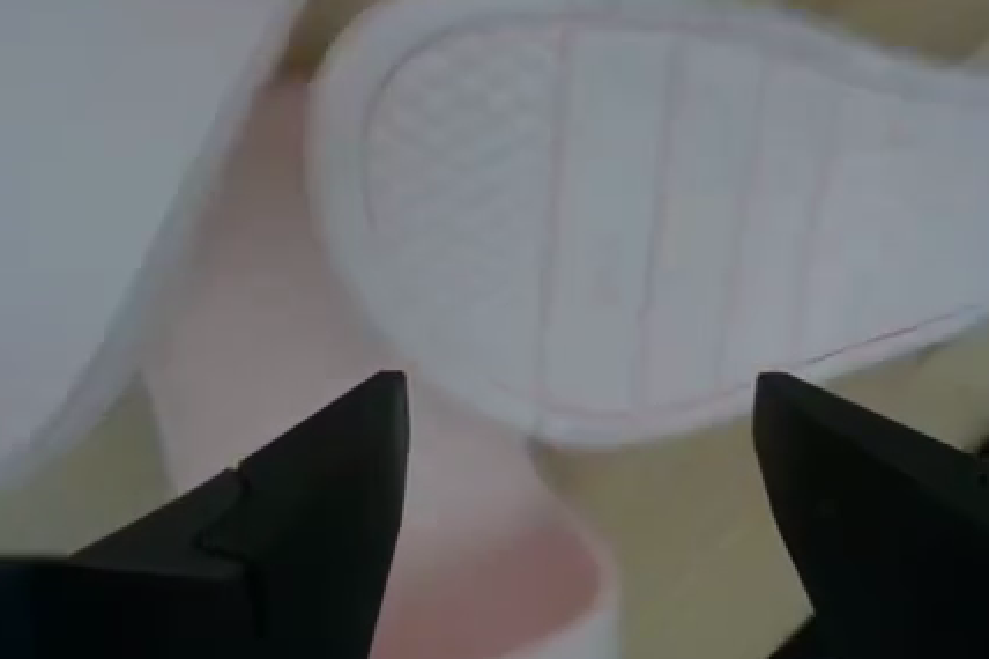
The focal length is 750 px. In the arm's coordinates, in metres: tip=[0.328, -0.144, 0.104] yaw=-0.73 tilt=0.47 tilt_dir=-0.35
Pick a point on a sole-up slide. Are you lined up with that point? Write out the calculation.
Sole-up slide: pixel (523, 153)
Spot straight below the gripper: (461, 336)
Gap right in the picture: about 0.012 m
Gap up in the picture: about 0.038 m
Picture right, in the arm's axes = (cos(yaw), sin(yaw)) = (cos(-0.73), sin(-0.73)) = (0.745, -0.667)
Picture up, in the arm's axes = (-sin(yaw), cos(yaw)) = (0.667, 0.745)
Move = gap right * picture right + gap up * picture up = 0.012 * (0.745, -0.667) + 0.038 * (0.667, 0.745) = (0.034, 0.020) m
Goal = tip + move = (0.328, -0.144) + (0.034, 0.020) = (0.362, -0.124) m
Distance to move = sqrt(0.034^2 + 0.020^2) = 0.039 m
Lined up (within 0.02 m)? 0.039 >= 0.02, so no
